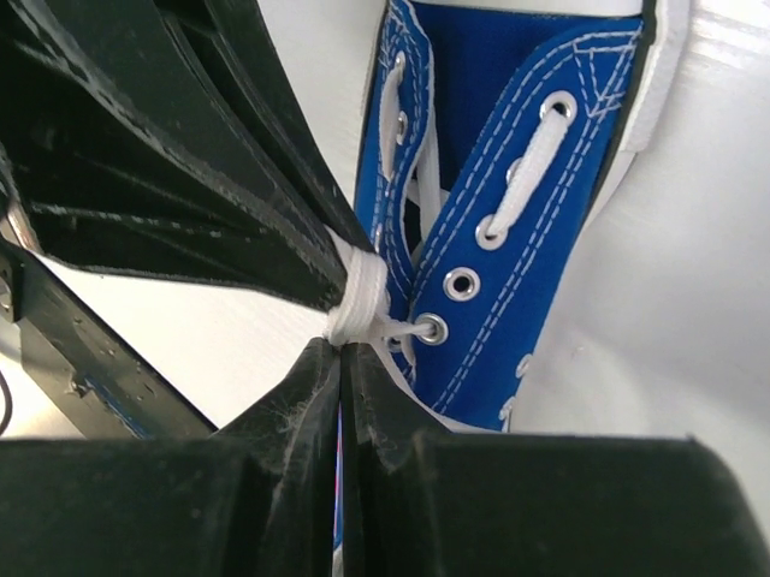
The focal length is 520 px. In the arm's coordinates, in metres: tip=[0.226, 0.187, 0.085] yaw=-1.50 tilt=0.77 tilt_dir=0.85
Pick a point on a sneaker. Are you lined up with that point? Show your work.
Sneaker: at (517, 89)
Where the gripper would land if lowered straight down: (450, 278)
Gap right in the image ≈ 0.035 m
Gap up in the image ≈ 0.071 m
Image right, in the arm's axes = (cos(yaw), sin(yaw)) = (cos(-1.50), sin(-1.50)) = (0.071, -0.997)
Image up, in the arm's axes = (-sin(yaw), cos(yaw)) = (0.997, 0.071)
Move = gap right · image right + gap up · image up = 0.035 · (0.071, -0.997) + 0.071 · (0.997, 0.071) = (0.073, -0.030) m
Goal = tip + move = (0.226, 0.187) + (0.073, -0.030) = (0.299, 0.157) m
Distance to move = √(0.073² + (-0.030)²) = 0.079 m
Lined up (within 0.02 m)? 0.079 ≥ 0.02, so no
